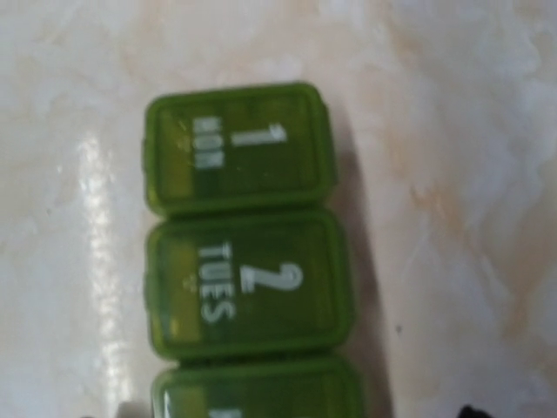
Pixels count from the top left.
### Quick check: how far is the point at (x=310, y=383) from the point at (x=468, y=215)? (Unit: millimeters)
64mm.

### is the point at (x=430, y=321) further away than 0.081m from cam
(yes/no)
Yes.

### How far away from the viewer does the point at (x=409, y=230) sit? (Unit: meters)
0.113m.

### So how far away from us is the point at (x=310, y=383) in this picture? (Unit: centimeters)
8.1cm.

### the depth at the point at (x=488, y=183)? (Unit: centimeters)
11.6cm.

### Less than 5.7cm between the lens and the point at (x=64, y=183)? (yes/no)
No.

